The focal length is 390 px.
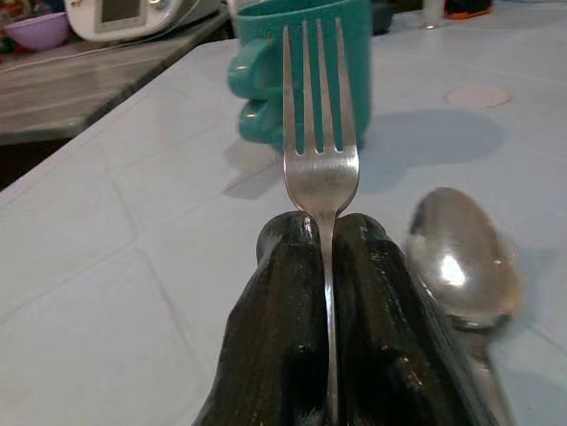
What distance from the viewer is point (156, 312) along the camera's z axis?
17.4cm

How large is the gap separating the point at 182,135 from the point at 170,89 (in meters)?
0.172

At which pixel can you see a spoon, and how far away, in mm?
[461,258], 144 mm

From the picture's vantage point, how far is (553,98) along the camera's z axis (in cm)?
28.6

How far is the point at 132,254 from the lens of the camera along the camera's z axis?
0.696 feet

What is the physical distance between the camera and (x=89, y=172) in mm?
317

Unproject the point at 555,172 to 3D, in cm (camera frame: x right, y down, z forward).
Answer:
(14.8, -2.2, 21.1)

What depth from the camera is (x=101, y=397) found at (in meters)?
0.145

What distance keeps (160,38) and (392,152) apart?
27.69 inches

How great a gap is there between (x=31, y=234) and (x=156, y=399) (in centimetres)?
16.8

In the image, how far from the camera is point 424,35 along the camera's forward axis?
0.485 metres

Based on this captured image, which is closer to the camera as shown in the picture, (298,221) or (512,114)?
(298,221)

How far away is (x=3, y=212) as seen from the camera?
11.15 inches

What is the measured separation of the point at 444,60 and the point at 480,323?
13.29 inches

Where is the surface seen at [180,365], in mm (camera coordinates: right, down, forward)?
(-39, 58, 150)

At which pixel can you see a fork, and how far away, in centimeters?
(321, 179), 11.6 centimeters

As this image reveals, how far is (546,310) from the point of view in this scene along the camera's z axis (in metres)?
0.143

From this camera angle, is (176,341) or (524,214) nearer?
(176,341)

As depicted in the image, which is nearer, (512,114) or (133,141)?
(512,114)
